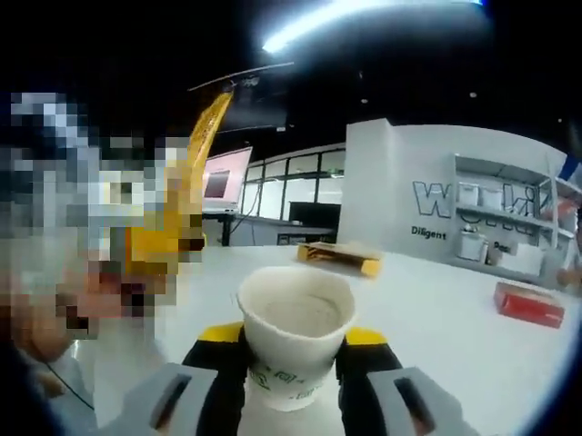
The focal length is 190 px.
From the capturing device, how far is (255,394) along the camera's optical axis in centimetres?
8.3

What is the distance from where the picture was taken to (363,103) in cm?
204.6

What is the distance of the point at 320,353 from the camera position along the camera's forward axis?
0.218 ft

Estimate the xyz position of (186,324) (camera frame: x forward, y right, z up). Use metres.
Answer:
(0.178, -0.121, -0.101)

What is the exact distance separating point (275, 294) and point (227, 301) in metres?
0.189

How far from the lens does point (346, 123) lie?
2809mm

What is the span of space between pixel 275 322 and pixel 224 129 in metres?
0.770

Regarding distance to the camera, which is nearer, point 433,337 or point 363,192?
point 433,337

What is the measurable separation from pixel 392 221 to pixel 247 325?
2777 millimetres

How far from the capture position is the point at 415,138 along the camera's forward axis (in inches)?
84.25

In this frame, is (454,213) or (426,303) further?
(454,213)

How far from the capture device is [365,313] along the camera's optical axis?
10.46 inches

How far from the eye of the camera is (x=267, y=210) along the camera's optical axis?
16.988 feet

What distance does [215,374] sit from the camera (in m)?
0.055

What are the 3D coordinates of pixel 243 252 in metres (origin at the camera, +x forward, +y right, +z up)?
(0.606, -0.160, -0.050)

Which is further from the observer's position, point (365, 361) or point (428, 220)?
point (428, 220)

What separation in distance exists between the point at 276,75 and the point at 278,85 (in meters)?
0.062
